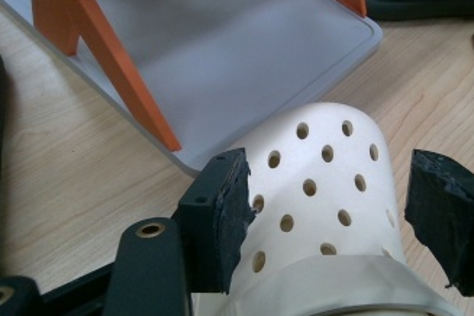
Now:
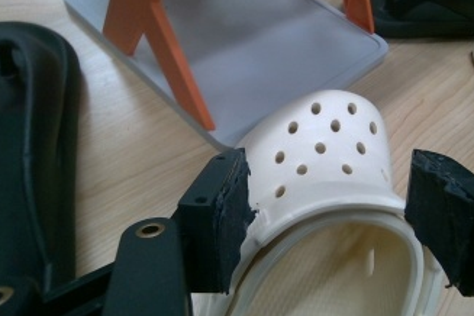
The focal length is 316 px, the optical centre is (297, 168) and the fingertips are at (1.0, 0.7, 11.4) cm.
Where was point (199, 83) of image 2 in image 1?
[154, 91]
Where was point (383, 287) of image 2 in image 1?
out of view
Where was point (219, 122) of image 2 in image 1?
[185, 140]
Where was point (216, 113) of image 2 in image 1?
[181, 128]
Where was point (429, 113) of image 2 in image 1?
[430, 111]
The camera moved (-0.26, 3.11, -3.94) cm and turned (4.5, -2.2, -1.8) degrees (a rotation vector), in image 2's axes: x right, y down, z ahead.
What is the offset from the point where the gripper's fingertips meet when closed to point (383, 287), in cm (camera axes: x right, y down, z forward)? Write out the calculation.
In image 1: out of view, so can't triangulate
Depth ≈ 16.1 cm
Right of the camera = (x − centre x) × depth ÷ focal length = (383 − 297) × 16.1 ÷ 316 = 4.4 cm
Down from the camera = (y − centre y) × depth ÷ focal length = (287 − 168) × 16.1 ÷ 316 = 6.1 cm
Offset = (right, down, depth) − fingertips = (4.4, 6.1, 16.1) − (1.0, 0.7, 11.4) = (3.4, 5.4, 4.7) cm
Between the fingers? no
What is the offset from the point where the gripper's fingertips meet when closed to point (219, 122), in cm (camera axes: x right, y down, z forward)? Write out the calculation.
In image 1: (185, 140)
Lens distortion: small
Without the rotation = (185, 140) rotated by (-4.5, 2.2, 1.8) degrees = (199, 162)
Disparity in y = 162 − 122 = 40 px
Pixels from centre = 162 − 168 = -6 px
Depth = (focal length × move down − pixels from centre × move ahead) ÷ disparity = (316 × 3.11 − (-6) × (-3.94)) ÷ 40 = (982.76 − 23.64) ÷ 40 = 959.12 ÷ 40 = 24.0 cm
Right of the camera = (x − centre x) × depth ÷ focal length = (219 − 297) × 24.0 ÷ 316 = -5.9 cm
Down from the camera = (y − centre y) × depth ÷ focal length = (122 − 168) × 24.0 ÷ 316 = -3.5 cm
Offset = (right, down, depth) − fingertips = (-5.9, -3.5, 24.0) − (1.0, 0.7, 11.4) = (-6.9, -4.2, 12.6) cm
Between the fingers? no
